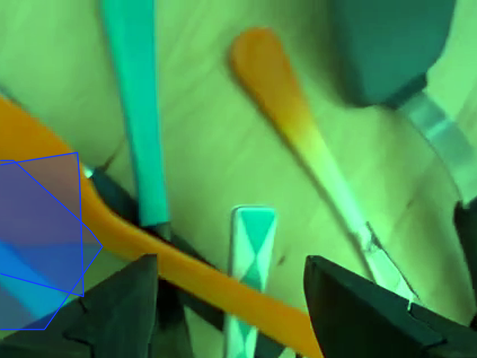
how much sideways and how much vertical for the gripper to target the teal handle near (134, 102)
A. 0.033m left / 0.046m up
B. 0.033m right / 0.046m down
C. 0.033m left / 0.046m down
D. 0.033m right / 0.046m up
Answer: A
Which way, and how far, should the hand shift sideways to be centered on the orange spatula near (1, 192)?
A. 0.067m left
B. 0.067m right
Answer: A
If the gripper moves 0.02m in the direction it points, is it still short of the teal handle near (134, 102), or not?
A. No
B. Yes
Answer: B
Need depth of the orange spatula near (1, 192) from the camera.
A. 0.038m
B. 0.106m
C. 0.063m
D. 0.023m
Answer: B
